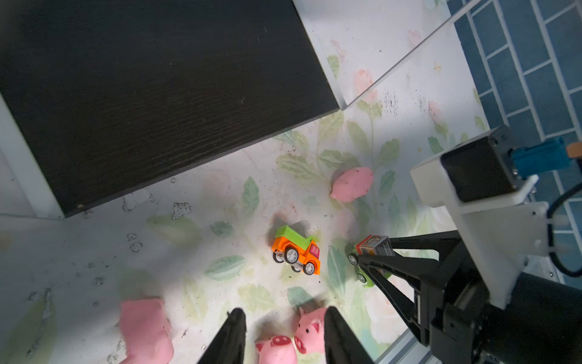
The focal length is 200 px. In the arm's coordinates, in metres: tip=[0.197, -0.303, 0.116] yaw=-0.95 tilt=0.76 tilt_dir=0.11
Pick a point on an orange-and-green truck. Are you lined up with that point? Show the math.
Orange-and-green truck: at (295, 253)
Spot straight below the gripper: (237, 272)
Error right in the image ≈ 0.045 m
Error up in the image ≈ 0.015 m
Image right, in the arm's axes = (cos(yaw), sin(yaw)) = (cos(-0.95), sin(-0.95)) = (0.582, -0.813)
Image up, in the arm's axes = (-sin(yaw), cos(yaw)) = (0.813, 0.582)
Move = error right · image right + error up · image up = 0.045 · (0.582, -0.813) + 0.015 · (0.813, 0.582) = (0.038, -0.028) m
Target = tip + move = (0.197, -0.303) + (0.038, -0.028) = (0.235, -0.331) m
Distance to move = √(0.038² + (-0.028)²) = 0.047 m
Lined up (within 0.02 m)? 0.047 ≥ 0.02, so no
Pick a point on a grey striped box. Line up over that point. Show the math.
Grey striped box: at (373, 247)
Spot straight below the gripper: (237, 272)
Error right in the image ≈ 0.134 m
Error up in the image ≈ 0.019 m
Image right, in the arm's axes = (cos(yaw), sin(yaw)) = (cos(-0.95), sin(-0.95)) = (0.582, -0.813)
Image up, in the arm's axes = (-sin(yaw), cos(yaw)) = (0.813, 0.582)
Move = error right · image right + error up · image up = 0.134 · (0.582, -0.813) + 0.019 · (0.813, 0.582) = (0.093, -0.098) m
Target = tip + move = (0.197, -0.303) + (0.093, -0.098) = (0.290, -0.401) m
Distance to move = √(0.093² + (-0.098)²) = 0.135 m
Already lined up (within 0.02 m)? 0.135 ≥ 0.02, so no
